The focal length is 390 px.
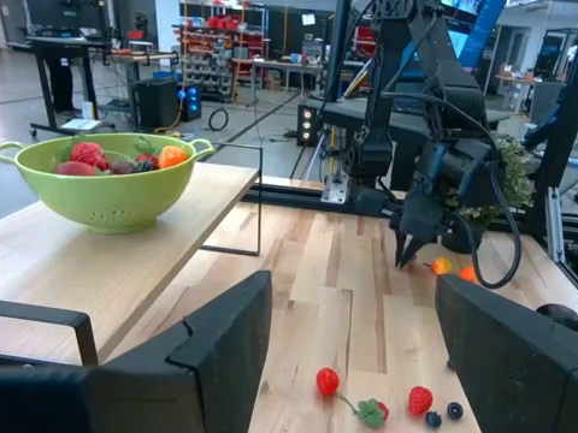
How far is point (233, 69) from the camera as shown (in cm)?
424.3

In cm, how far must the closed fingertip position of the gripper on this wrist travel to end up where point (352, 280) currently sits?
47.7

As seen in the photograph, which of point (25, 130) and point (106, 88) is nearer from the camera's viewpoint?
point (25, 130)

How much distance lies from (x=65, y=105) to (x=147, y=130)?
793mm

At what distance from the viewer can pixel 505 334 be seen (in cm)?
7.0

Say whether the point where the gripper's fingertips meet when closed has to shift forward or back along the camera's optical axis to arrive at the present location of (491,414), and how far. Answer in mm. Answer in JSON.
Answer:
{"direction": "back", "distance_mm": 32}

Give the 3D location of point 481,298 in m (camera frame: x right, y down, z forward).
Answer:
(0.043, 0.018, 0.083)

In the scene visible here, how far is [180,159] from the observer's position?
390 millimetres

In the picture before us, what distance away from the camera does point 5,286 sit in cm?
28.7

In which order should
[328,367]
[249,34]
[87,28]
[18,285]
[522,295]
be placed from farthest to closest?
[249,34], [87,28], [522,295], [328,367], [18,285]

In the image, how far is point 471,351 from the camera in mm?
83

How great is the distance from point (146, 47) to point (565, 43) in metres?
4.075

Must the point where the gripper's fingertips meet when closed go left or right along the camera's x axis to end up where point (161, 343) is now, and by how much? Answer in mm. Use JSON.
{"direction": "left", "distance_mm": 40}

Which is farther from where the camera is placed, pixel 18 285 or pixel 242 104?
pixel 242 104

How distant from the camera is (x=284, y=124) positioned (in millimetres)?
4048

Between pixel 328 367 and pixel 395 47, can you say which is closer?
pixel 328 367

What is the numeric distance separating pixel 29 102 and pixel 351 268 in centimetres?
479.1

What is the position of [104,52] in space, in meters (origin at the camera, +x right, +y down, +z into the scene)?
(-1.621, -1.449, 3.569)

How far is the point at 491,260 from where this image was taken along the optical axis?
648 millimetres

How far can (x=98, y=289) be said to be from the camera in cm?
28.9

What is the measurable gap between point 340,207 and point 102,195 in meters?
0.541

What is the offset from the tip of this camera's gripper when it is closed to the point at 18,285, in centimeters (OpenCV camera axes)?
(-21.0, 2.9, 18.2)

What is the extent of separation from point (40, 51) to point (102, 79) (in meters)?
0.825

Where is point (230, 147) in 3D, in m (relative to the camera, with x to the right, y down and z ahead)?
(-0.504, -0.606, 3.480)

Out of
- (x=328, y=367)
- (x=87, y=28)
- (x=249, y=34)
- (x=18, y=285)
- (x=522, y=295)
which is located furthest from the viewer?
(x=249, y=34)

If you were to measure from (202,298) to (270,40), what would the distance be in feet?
13.297

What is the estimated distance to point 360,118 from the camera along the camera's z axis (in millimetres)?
1062
